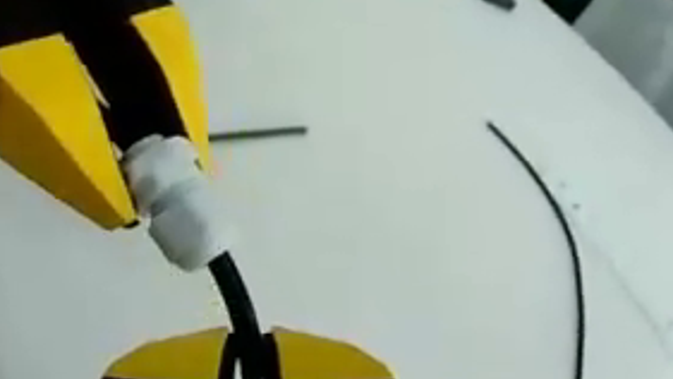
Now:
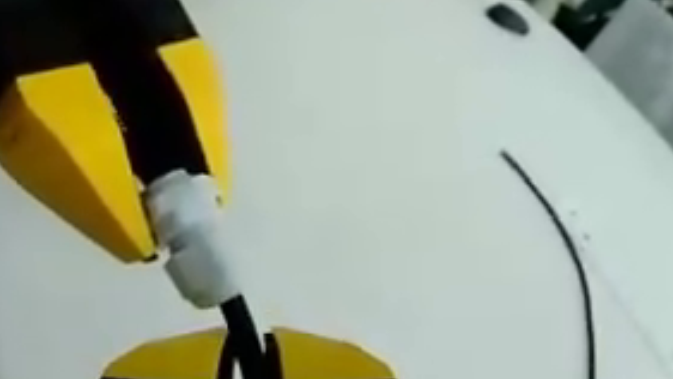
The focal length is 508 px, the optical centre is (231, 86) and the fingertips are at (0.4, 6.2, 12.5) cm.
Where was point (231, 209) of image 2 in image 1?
[213, 178]
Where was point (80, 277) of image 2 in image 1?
[74, 268]
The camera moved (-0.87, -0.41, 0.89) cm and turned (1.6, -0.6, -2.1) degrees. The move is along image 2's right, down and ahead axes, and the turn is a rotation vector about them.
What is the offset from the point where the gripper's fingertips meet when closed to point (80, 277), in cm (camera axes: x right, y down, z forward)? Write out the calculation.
Same point in image 1: (74, 268)
Lens distortion: too large to triangulate
Depth by eye ≈ 28.9 cm
Right of the camera ≈ -9.4 cm
Down from the camera ≈ 11.8 cm
Offset = (right, down, depth) − fingertips = (-9.4, 11.8, 28.9) − (0.4, 6.2, 12.5) = (-9.8, 5.6, 16.4) cm
Would the fingertips close on that exact spot? no
